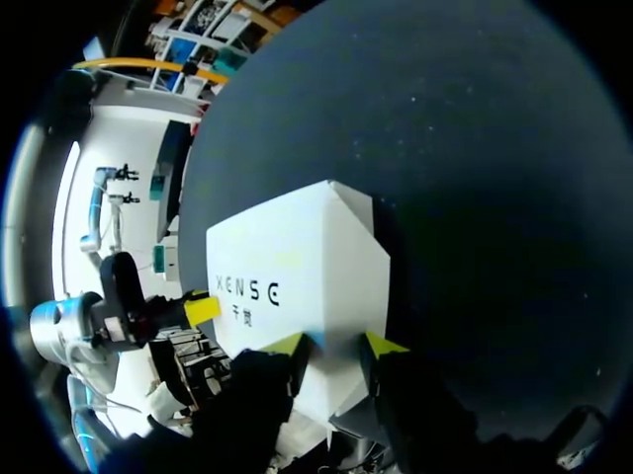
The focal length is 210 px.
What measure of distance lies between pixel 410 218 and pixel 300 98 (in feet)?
0.61

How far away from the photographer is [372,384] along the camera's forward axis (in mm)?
76

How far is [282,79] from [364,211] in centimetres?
25.4

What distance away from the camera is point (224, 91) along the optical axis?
0.41 metres

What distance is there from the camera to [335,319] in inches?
3.92

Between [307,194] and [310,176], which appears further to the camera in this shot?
[310,176]

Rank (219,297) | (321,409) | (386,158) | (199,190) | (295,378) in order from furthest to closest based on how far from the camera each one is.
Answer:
(199,190), (219,297), (386,158), (321,409), (295,378)

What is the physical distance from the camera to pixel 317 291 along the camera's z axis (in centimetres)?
9.9

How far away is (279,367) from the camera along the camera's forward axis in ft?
0.23

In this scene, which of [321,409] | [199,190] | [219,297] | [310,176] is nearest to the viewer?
[321,409]

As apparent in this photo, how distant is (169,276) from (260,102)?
269.8 cm

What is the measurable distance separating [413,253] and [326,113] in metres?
0.15

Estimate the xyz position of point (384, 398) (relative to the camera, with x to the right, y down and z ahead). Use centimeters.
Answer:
(2.0, 5.3, 6.1)

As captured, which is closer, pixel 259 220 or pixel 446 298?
pixel 446 298

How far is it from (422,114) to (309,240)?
11.5 centimetres

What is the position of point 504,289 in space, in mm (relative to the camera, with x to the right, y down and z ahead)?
(94, 20, 81)

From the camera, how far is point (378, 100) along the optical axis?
127mm

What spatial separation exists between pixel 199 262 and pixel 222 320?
0.25 metres

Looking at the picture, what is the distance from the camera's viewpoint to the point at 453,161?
0.324 feet

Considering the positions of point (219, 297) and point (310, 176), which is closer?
point (310, 176)

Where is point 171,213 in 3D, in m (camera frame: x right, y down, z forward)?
(-0.942, -0.233, 0.945)

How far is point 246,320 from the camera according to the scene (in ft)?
0.48

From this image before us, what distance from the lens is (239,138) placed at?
0.27 metres
